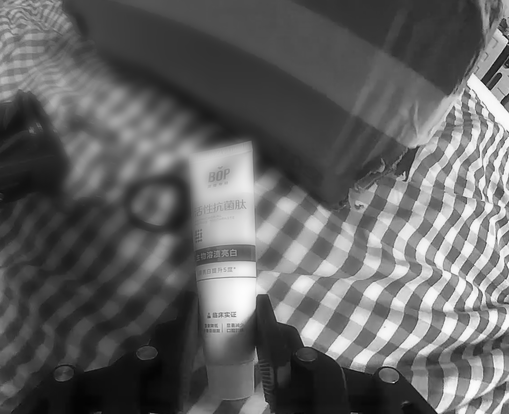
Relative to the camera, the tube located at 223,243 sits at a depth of 0.11 meters.
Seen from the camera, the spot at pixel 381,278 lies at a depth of 0.14 meters.
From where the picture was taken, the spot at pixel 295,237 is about 0.15 meters away.
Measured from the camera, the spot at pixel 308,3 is 0.07 meters away.
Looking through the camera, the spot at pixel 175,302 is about 0.14 meters away.
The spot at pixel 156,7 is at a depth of 0.11 meters.
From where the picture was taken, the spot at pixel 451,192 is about 0.17 meters away.
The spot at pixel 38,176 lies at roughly 0.10 meters from the camera.
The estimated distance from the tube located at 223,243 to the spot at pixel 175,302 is 0.05 meters.
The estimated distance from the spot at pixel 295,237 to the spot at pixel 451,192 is 0.13 meters.
